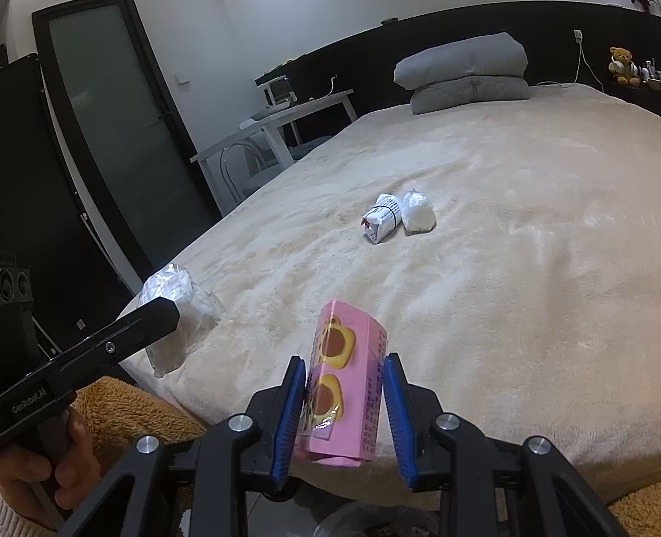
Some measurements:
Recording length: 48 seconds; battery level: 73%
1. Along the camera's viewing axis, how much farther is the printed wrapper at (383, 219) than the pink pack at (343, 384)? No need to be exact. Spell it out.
Eleven inches.
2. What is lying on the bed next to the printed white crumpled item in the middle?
A crumpled white wad
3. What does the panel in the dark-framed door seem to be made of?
Frosted glass
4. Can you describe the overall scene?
A gripper with blue pads is in a bedroom, with a pink package between its jaws at the foot of a large bed. The bed has a cream cover with a few crumpled items on it and folded grey bedding near the headboard. A desk, a chair and a dark-framed door are in the background.
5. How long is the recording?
48 seconds
